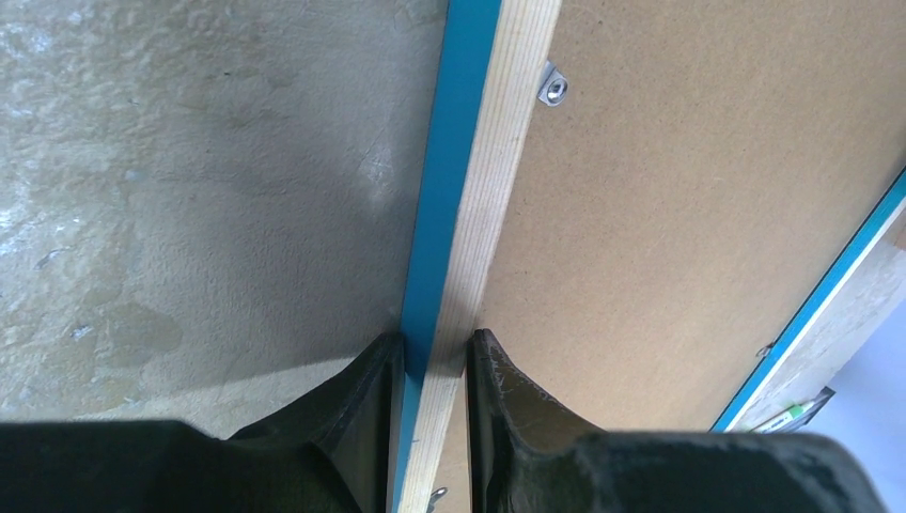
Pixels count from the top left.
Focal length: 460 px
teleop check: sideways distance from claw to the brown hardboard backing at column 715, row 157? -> Best guess: 0.101 m right.
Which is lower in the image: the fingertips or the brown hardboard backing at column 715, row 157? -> The fingertips are lower in the image.
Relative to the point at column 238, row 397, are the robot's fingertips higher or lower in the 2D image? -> In the 2D image, the robot's fingertips appear higher than the point at column 238, row 397.
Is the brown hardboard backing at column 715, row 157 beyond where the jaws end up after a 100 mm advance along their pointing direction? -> Nope
